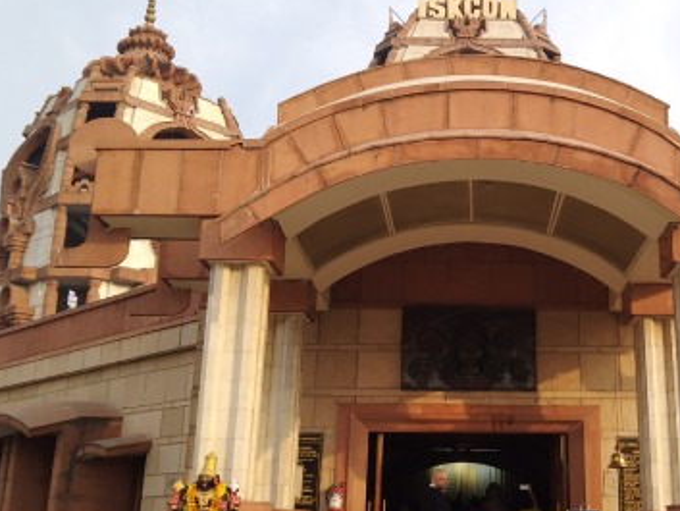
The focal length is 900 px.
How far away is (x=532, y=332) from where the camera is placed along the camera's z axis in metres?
14.0

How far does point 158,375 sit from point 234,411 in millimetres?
6150

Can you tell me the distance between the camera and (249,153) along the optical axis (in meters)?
11.3

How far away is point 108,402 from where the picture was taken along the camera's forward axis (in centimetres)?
1709

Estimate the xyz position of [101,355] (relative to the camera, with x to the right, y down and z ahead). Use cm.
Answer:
(-437, 186, 1757)

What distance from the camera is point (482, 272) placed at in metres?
14.2

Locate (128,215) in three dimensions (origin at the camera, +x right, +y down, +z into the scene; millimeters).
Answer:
(-2454, -477, 11073)

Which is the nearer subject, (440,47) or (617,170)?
(617,170)

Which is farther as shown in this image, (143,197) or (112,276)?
(112,276)

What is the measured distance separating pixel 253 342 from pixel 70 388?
28.3 ft

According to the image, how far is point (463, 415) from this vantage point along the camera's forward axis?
45.3 feet

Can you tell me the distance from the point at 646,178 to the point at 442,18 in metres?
25.8

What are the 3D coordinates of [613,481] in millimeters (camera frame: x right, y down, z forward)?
(4159, 3449, 13389)

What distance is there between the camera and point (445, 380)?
45.8 feet

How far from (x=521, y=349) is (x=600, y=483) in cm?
234

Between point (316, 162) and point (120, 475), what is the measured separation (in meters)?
7.89

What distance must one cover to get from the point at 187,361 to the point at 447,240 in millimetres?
5254

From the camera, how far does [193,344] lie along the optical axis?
15.8 m

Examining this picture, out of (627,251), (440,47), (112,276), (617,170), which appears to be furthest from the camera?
(112,276)

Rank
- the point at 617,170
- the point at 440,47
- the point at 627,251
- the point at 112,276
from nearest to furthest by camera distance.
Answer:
1. the point at 617,170
2. the point at 627,251
3. the point at 440,47
4. the point at 112,276

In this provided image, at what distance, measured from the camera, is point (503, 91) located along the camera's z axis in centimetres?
1091

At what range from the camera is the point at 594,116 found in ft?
35.3

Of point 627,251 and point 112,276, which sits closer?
point 627,251
